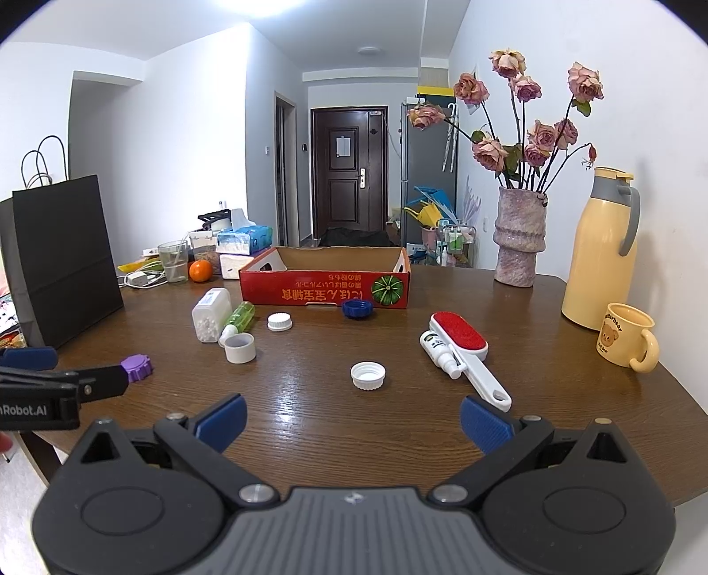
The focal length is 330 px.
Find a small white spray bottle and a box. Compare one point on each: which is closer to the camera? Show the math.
Small white spray bottle: pixel (441, 354), depth ≈ 41.4 cm
Box: pixel (286, 276), depth ≈ 59.9 cm
Compare the depths: 41.4 < 59.9
Closer: small white spray bottle
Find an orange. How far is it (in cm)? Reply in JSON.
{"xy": [200, 270], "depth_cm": 76.7}
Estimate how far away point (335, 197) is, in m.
4.81
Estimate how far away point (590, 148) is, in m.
0.49
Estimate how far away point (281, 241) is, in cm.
393.3
